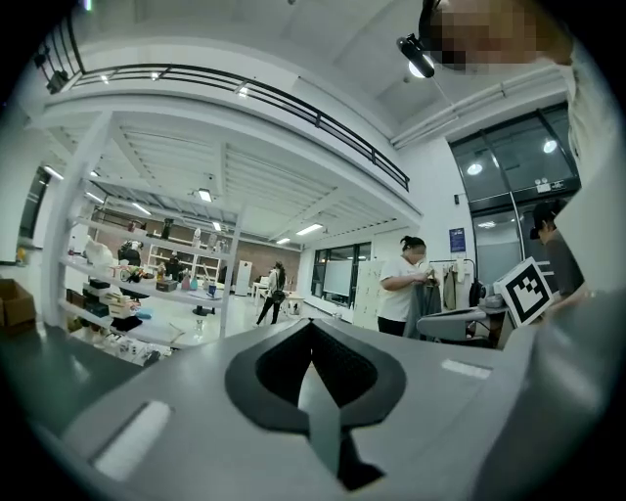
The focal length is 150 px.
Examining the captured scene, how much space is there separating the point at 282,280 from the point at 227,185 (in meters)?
2.296

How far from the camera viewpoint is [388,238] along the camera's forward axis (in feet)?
11.716

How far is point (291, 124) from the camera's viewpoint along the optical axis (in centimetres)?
136.2

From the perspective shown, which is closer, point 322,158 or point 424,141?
point 322,158

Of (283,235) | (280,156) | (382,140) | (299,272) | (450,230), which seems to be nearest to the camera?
(280,156)

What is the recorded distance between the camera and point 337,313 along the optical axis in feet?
14.160

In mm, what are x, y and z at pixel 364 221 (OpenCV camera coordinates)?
(1373, -666, 3780)

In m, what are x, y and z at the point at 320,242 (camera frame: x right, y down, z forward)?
(0.316, -0.186, 6.094)

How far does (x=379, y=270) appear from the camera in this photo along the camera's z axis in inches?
123.70

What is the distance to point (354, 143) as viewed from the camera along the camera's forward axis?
2296 millimetres

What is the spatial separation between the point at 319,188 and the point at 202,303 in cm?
240.9

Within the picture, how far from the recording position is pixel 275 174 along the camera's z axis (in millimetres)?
2281

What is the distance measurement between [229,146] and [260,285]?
4.216 meters

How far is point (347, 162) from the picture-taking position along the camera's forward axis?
6.054ft

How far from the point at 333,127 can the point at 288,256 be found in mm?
5178

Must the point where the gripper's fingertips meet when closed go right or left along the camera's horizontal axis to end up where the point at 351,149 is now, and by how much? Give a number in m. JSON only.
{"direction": "right", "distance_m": 0.529}

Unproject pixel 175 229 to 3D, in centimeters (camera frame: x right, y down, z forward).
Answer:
(-536.0, -67.2, 453.9)

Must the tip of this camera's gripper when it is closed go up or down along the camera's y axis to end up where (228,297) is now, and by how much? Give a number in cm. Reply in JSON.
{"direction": "down", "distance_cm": 38.6}

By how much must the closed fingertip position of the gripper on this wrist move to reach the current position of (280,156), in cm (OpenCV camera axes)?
(-37.9, -109.2, 141.0)

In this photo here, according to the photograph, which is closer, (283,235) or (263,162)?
(263,162)

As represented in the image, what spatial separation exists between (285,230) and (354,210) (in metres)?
2.498

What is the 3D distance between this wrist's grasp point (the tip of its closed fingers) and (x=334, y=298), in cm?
561.1

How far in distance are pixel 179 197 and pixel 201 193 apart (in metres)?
1.594

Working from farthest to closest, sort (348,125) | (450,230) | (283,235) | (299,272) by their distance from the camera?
(299,272), (283,235), (348,125), (450,230)

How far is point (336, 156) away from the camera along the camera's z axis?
1.753 metres

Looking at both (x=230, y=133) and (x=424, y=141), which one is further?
(x=424, y=141)

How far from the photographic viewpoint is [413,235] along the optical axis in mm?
2976
